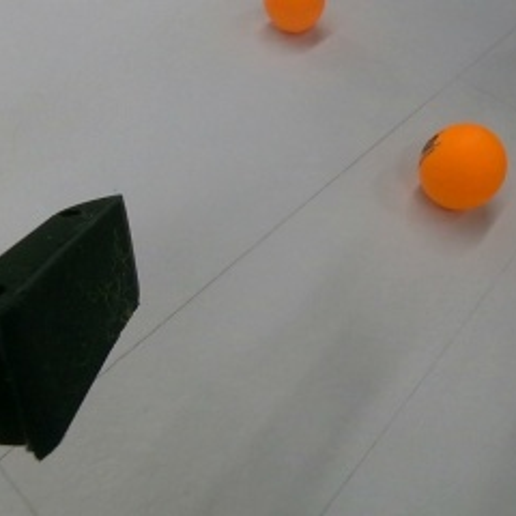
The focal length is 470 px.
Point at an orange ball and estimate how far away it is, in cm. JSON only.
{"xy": [463, 155], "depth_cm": 20.4}
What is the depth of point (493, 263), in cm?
21.6
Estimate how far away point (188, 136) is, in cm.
24.7
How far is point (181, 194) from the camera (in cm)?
22.5
